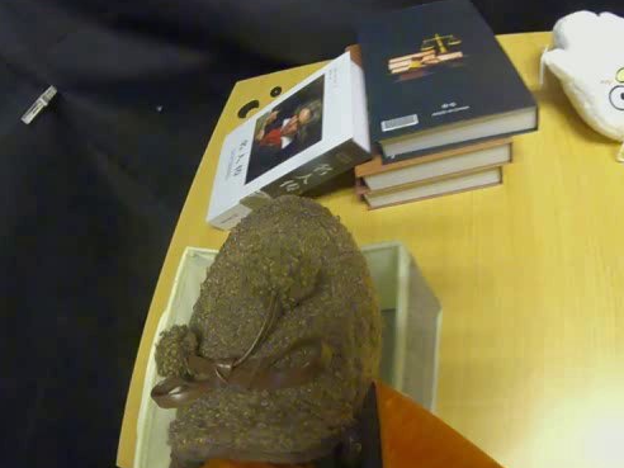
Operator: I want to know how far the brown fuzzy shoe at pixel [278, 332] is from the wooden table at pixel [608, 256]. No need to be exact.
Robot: 38 centimeters
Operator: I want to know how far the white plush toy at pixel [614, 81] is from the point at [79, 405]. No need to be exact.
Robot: 113 centimeters
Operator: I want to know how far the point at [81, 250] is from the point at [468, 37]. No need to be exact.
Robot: 87 centimeters
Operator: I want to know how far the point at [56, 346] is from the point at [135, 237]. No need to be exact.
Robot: 35 centimeters
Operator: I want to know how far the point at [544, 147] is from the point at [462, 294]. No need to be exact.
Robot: 23 centimeters
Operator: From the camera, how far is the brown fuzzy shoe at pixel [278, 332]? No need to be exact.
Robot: 13 centimeters
